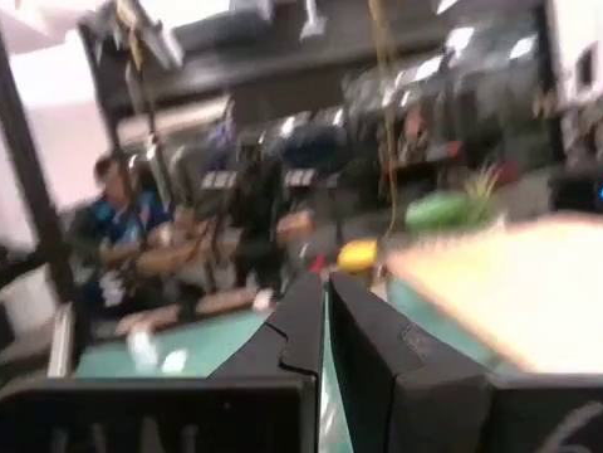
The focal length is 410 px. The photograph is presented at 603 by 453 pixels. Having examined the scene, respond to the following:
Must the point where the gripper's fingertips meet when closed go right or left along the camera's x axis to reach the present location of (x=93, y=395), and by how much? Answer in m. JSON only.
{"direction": "left", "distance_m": 0.026}

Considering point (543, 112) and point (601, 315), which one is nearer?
point (601, 315)

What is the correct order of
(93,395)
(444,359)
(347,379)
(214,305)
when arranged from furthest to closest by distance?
1. (214,305)
2. (347,379)
3. (444,359)
4. (93,395)

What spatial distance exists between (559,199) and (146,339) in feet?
11.645

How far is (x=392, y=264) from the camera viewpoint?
0.421 meters

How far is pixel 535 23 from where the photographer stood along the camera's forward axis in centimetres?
403.6

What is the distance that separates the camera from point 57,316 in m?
0.712

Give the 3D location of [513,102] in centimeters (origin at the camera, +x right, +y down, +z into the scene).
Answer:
(218.0, -127.6, 423.6)

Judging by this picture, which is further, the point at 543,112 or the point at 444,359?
the point at 543,112

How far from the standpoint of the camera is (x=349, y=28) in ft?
13.069

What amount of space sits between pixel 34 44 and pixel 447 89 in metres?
3.816

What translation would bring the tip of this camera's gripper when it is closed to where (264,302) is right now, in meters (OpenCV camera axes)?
(-0.078, 0.124, 0.659)

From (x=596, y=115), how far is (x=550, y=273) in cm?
403.9

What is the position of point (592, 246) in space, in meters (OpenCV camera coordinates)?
(0.236, 0.016, 0.335)

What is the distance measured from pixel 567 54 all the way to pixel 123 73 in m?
4.043

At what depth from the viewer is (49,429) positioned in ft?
0.111

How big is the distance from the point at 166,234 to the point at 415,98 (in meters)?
3.154

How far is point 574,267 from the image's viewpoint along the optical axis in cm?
30.4

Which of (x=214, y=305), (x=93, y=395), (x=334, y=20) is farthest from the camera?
(x=334, y=20)

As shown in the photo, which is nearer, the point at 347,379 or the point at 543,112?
the point at 347,379

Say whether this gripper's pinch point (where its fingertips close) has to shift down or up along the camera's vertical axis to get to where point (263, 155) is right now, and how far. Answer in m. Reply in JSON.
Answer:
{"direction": "up", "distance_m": 0.129}

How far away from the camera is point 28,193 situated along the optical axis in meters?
0.673

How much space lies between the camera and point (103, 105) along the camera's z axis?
367.4 cm

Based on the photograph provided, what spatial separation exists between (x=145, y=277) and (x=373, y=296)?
6.174ft

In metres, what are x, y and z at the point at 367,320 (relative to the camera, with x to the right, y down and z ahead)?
(0.012, 0.018, 0.077)

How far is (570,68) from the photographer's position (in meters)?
3.683

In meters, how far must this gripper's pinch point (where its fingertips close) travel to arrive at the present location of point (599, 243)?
0.326
